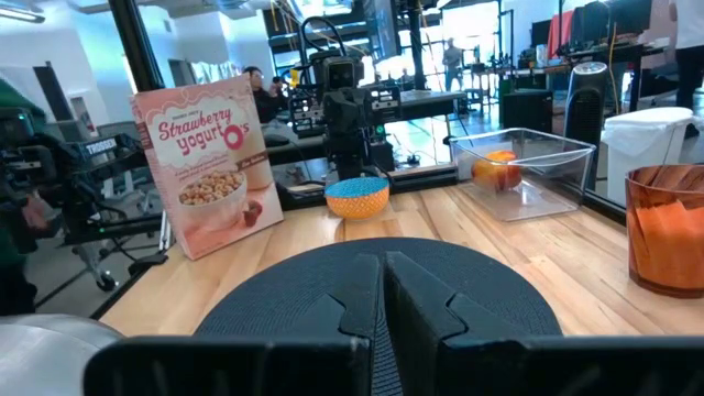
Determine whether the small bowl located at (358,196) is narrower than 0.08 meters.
No.
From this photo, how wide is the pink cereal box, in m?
0.195 meters.
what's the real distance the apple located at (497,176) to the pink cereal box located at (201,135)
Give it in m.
0.481 meters.
